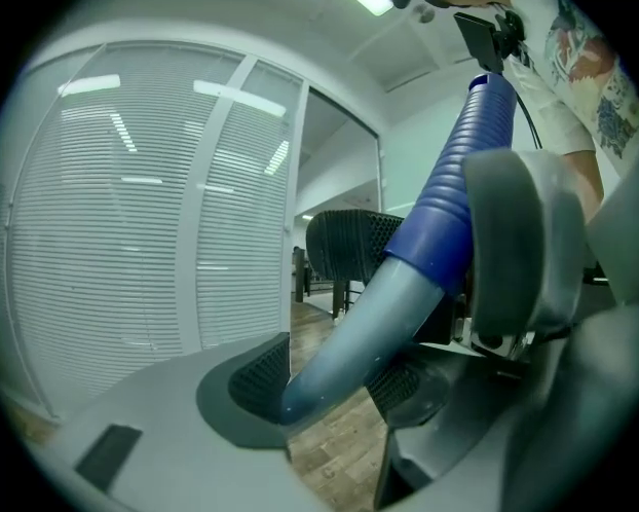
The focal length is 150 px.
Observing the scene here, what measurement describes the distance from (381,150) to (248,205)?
1.507 metres

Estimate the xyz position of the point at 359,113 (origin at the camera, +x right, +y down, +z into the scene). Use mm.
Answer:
(388, -1417, 1191)

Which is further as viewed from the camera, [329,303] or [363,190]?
[329,303]

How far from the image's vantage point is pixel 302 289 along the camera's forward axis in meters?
3.821

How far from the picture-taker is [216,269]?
0.627 metres

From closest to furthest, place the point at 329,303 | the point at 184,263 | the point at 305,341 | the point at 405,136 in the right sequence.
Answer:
the point at 184,263 < the point at 405,136 < the point at 305,341 < the point at 329,303

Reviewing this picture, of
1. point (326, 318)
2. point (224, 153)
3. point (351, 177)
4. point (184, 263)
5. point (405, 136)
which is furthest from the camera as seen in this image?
point (326, 318)

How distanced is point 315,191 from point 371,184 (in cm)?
140.2

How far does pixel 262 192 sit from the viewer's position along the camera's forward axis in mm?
749

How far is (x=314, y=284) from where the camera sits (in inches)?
170.66

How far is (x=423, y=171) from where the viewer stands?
106.4 cm

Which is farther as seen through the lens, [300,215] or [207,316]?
[300,215]

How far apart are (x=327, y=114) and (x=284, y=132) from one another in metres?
2.494

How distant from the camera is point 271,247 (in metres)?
0.789

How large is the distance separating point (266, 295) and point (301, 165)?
4030 mm

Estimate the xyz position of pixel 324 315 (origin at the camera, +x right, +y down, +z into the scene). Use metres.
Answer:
(0.091, 1.187, 2.993)

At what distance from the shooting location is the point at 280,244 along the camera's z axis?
2.686ft

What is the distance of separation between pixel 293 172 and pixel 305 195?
2.979m

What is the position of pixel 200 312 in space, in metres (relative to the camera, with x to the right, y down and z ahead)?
(-0.532, 0.251, 0.577)

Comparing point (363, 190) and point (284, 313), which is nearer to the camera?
point (284, 313)

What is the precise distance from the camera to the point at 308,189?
354.0 cm

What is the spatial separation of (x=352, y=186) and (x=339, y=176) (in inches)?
18.39

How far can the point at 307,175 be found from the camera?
3597 mm
